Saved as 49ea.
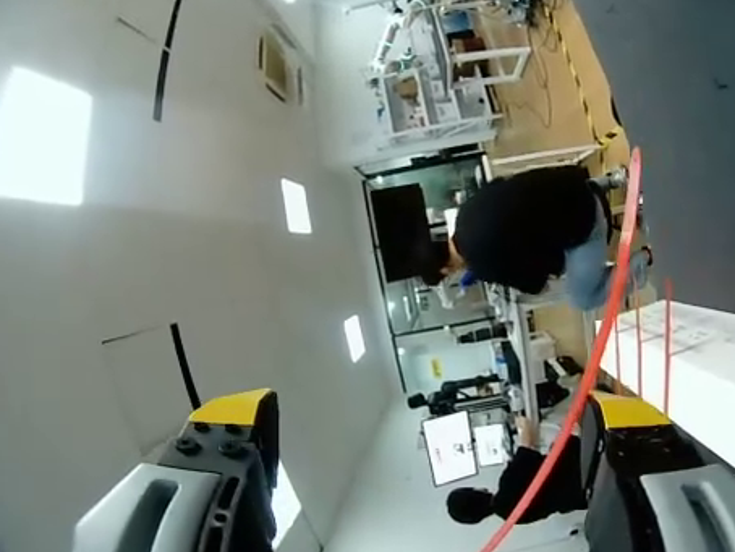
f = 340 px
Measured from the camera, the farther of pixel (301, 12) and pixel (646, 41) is pixel (301, 12).
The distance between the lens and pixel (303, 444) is 2.96 meters.
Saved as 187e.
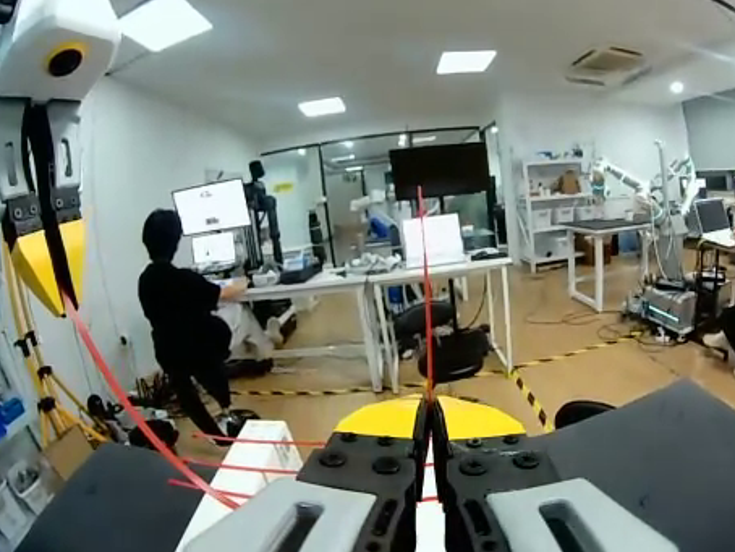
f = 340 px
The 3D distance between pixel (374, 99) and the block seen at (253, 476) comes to 4.74 meters.
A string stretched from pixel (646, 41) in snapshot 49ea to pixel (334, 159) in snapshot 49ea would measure 4.95 meters.
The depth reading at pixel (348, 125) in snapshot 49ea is 4.67 meters.
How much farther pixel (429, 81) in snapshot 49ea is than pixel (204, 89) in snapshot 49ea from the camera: 1.80 meters.
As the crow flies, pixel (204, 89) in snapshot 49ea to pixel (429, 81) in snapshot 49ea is 3.04 meters.
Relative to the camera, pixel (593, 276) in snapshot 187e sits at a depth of 3.24 meters.
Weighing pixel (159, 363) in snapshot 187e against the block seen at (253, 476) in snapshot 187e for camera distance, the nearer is the block seen at (253, 476) in snapshot 187e.
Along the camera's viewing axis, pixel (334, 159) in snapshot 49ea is 4.86 meters out.
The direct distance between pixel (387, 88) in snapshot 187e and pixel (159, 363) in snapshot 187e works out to 3.91 meters.
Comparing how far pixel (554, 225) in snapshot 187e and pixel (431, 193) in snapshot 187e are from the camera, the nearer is pixel (431, 193) in snapshot 187e.
